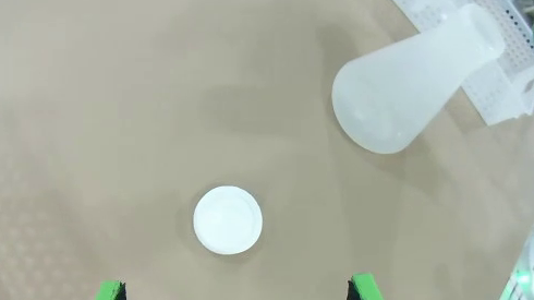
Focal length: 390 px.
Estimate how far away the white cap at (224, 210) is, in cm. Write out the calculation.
True size ~ 5.3 cm
Opposite edges: (219, 187), (235, 253)
Size in the image = sqrt((235 - 219)**2 + (253 - 187)**2) = 68 px
Depth = focal length * true size / size in the image = 390 * 5.3 / 68 = 30.4 cm
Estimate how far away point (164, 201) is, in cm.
29.8
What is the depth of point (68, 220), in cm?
27.0
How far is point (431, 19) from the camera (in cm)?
44.1
